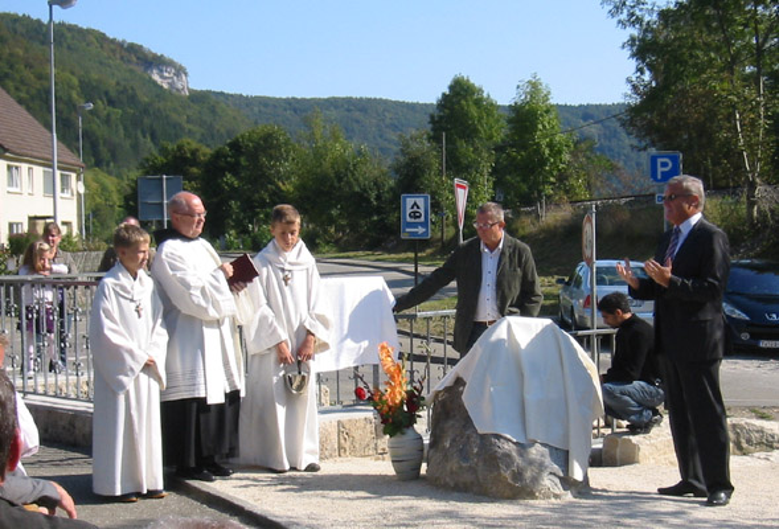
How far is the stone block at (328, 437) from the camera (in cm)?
819.1
